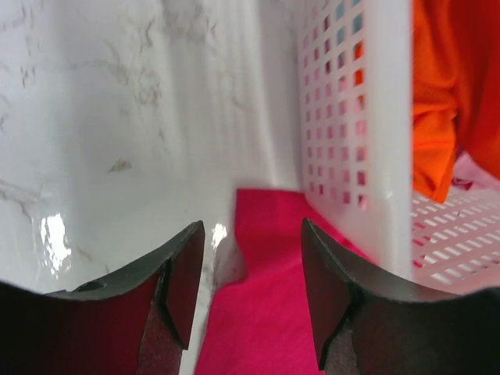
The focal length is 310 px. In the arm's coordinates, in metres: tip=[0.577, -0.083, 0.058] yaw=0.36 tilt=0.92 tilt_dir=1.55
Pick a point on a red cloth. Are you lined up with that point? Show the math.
Red cloth: at (259, 331)
Where the gripper would land if lowered straight down: (223, 216)
Offset right in the picture ≈ 0.023 m
Offset up in the picture ≈ -0.077 m
Picture right, in the arm's axes = (cos(yaw), sin(yaw)) = (cos(0.36), sin(0.36)) = (0.936, 0.352)
Picture up, in the arm's axes = (-sin(yaw), cos(yaw)) = (-0.352, 0.936)
Move = offset right · picture right + offset up · picture up = 0.023 · (0.936, 0.352) + (-0.077) · (-0.352, 0.936) = (0.049, -0.064) m
Goal = tip + move = (0.577, -0.083) + (0.049, -0.064) = (0.626, -0.147) m
Distance to move = √(0.049² + (-0.064)²) = 0.081 m
Lined up (within 0.02 m)? 0.081 ≥ 0.02, so no
